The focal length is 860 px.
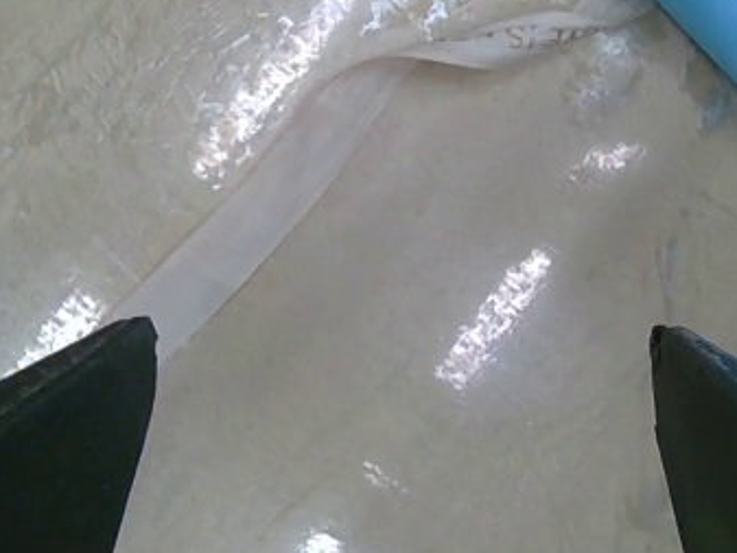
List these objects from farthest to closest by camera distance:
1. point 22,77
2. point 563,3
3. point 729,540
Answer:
point 563,3 > point 22,77 > point 729,540

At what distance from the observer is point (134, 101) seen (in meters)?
0.30

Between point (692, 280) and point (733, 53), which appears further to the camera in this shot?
point (692, 280)

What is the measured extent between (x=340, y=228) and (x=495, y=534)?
0.419 feet

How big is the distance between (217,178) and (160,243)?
0.098 ft

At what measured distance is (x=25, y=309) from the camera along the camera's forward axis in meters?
0.30

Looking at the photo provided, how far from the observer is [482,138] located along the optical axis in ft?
1.04

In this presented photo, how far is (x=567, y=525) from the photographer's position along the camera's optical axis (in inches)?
12.86

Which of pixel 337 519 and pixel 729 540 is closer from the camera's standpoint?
pixel 729 540

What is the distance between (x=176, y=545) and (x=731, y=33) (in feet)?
0.88

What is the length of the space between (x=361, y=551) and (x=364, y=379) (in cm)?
6.2

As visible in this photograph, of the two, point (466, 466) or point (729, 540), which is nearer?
point (729, 540)

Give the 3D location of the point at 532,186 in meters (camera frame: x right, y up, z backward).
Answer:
(0.063, 0.034, -0.320)

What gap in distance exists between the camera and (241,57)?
0.998ft

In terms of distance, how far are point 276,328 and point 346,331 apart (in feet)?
0.08

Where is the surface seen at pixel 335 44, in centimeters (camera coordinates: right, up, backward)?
(-1.2, 8.5, -30.8)

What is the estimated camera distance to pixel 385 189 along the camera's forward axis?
0.31 meters

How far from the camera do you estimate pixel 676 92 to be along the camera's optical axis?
32.7 cm

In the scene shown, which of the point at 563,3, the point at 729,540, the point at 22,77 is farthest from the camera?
the point at 563,3

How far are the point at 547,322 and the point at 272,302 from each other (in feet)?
0.34

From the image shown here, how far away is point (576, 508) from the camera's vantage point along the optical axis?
12.87 inches

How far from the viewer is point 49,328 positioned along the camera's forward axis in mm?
299

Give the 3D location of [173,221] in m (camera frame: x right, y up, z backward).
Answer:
(-0.067, 0.019, -0.303)
